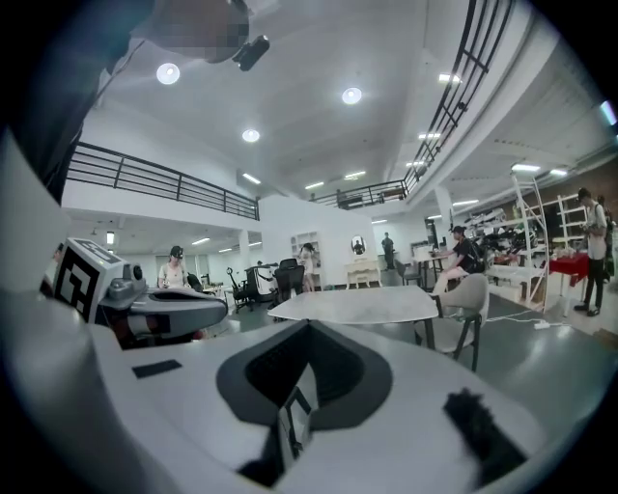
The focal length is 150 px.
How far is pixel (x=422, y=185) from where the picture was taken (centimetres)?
350 cm, roughly.
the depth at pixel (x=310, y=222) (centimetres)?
Estimated at 469 cm.
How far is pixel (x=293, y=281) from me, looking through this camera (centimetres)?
It's 244 cm away.
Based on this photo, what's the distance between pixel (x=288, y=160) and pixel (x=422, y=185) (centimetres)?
Around 535 cm.
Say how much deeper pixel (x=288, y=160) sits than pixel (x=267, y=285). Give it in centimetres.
Looks like 166 cm.
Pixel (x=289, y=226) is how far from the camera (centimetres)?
Somewhere near 492 cm.
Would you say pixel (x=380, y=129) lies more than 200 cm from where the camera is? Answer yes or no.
yes
